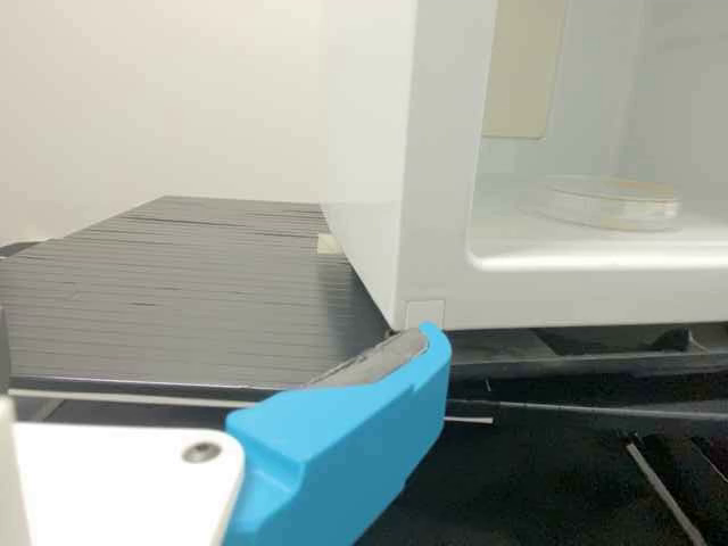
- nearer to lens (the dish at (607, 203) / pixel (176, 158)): the dish at (607, 203)
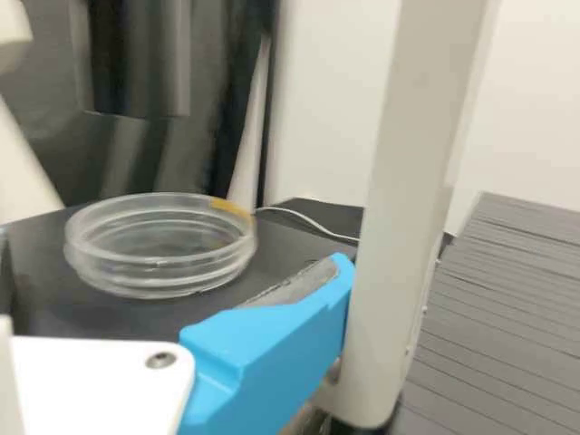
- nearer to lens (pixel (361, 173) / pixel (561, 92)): pixel (561, 92)
